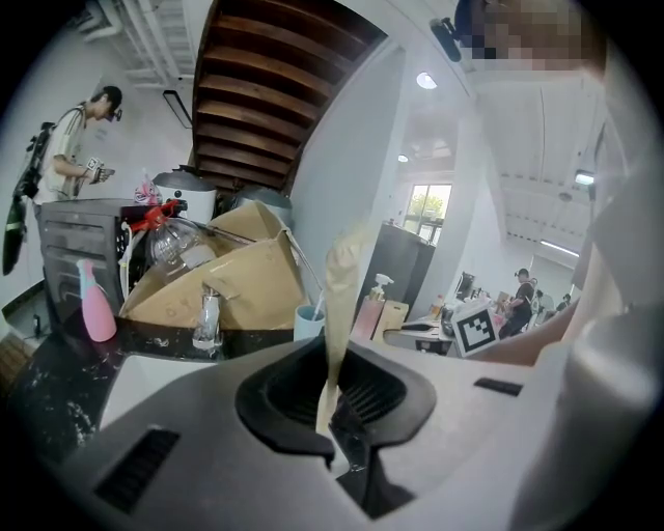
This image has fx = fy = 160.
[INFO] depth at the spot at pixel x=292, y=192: 2.356 metres
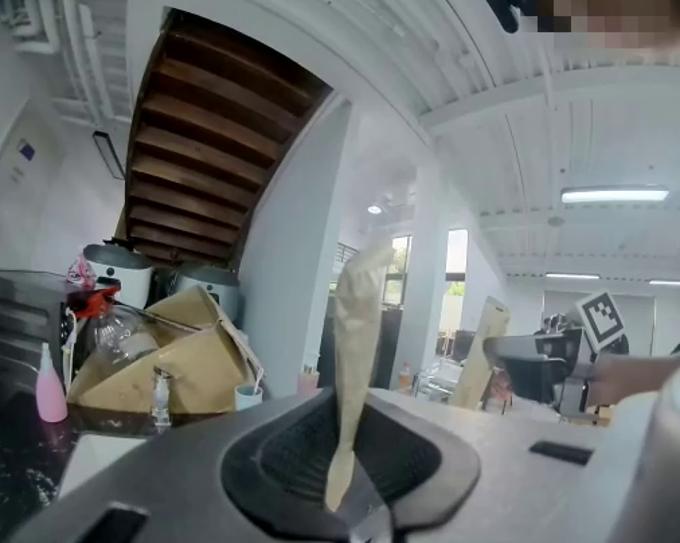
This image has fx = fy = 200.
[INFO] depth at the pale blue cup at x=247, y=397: 0.487 metres
